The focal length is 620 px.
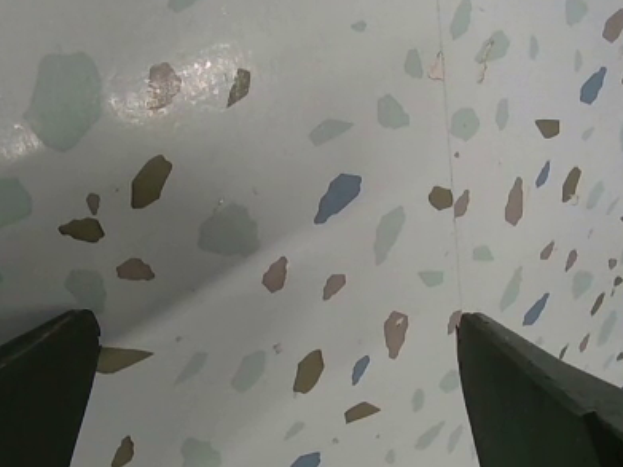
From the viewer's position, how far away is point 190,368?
0.176 m

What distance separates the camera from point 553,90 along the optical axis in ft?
0.778

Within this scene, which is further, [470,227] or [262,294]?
[470,227]

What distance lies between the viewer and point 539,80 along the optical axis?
229 millimetres

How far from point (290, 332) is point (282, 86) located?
77 millimetres

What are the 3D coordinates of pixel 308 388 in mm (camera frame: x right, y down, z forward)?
(-1, 52, 210)

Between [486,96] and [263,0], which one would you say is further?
[486,96]

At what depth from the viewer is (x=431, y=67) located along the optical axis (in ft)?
0.633

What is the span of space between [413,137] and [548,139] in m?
0.078

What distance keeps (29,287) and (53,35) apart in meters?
0.056

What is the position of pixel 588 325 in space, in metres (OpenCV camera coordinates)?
(0.148, 0.049, 0.330)

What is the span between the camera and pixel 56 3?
123mm

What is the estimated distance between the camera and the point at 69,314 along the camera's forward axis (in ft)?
0.447

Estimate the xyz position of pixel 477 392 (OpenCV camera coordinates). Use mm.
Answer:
(35, 33, 131)

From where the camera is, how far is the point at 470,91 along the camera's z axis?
0.682 feet

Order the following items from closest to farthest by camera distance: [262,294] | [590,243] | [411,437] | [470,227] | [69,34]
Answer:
[69,34] < [262,294] < [470,227] < [411,437] < [590,243]

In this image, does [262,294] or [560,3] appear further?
[560,3]

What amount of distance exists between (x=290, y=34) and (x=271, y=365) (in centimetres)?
10.0

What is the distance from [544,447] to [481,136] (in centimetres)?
14.3

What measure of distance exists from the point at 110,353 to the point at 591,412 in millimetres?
116

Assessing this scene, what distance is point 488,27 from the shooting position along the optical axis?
0.203 m

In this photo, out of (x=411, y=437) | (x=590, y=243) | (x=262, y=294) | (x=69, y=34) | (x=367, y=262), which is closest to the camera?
(x=69, y=34)

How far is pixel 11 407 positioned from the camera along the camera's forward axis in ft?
0.342
